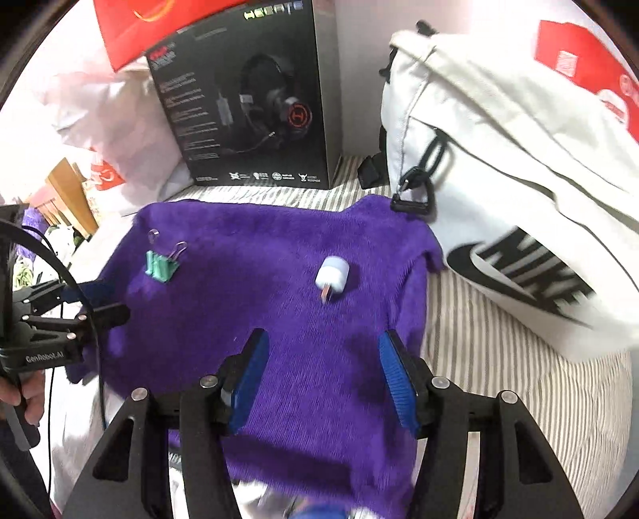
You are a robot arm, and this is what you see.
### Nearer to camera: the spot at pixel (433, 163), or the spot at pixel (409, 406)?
The spot at pixel (409, 406)

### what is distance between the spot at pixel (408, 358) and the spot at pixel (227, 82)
Approximately 28.3 cm

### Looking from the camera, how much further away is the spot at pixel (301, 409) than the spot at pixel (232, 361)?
Approximately 6.5 cm

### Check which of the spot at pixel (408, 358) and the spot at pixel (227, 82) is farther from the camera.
The spot at pixel (227, 82)

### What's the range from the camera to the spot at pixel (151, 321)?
Approximately 19.6 cm

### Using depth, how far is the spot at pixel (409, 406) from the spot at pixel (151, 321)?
Approximately 23.7 cm

